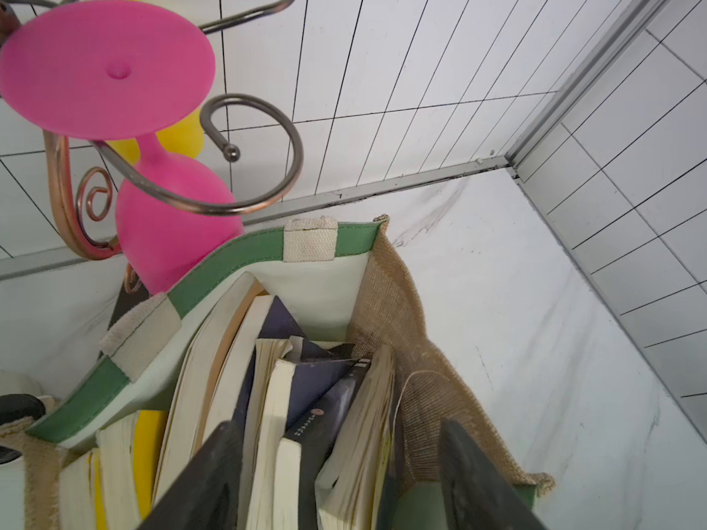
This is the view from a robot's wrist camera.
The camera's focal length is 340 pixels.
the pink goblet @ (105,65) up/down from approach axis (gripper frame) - 86 mm up
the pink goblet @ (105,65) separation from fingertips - 148 mm
